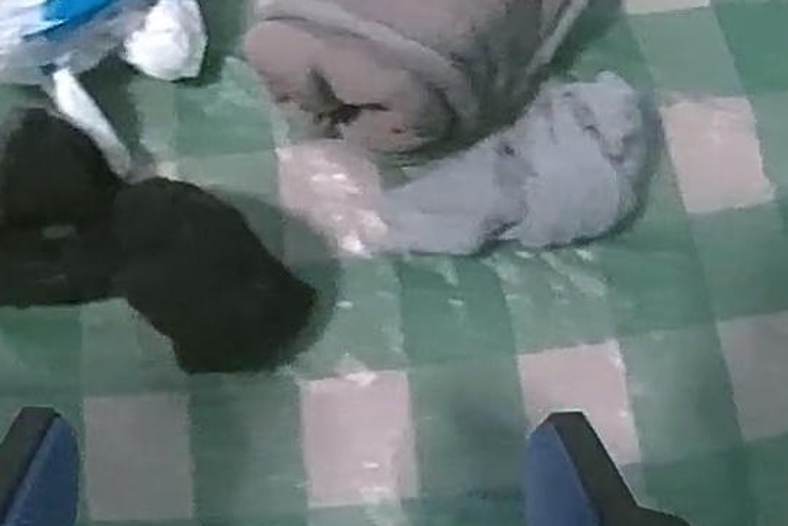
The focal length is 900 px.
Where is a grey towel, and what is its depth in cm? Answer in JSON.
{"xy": [423, 21], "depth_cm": 21.5}
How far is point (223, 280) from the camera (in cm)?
22.4
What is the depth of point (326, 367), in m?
0.243
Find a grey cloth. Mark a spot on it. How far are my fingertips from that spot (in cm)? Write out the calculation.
Where the fingertips would meet: at (307, 453), depth: about 12.9 cm
Grey cloth: at (560, 178), depth: about 22.6 cm
Forward = object depth - fingertip depth = 22.6 - 12.9 = 9.7 cm
Right of the fingertips: about 6.6 cm
Down from the fingertips: about -4.4 cm
Total distance = sqrt(forward^2 + right^2 + down^2) = sqrt(9.7^2 + 6.6^2 + (-4.4)^2) = 12.5 cm
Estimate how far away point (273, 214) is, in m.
0.262
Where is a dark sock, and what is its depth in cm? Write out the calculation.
Position in the image: (195, 270)
Edge pixels: (121, 193), (277, 362)
Apparent span = sqrt((277 - 121)^2 + (362 - 193)^2) = 230 px
Real span: about 6.1 cm
Depth = focal length * real span / apparent span = 900 * 6.1 / 230 = 23.9 cm
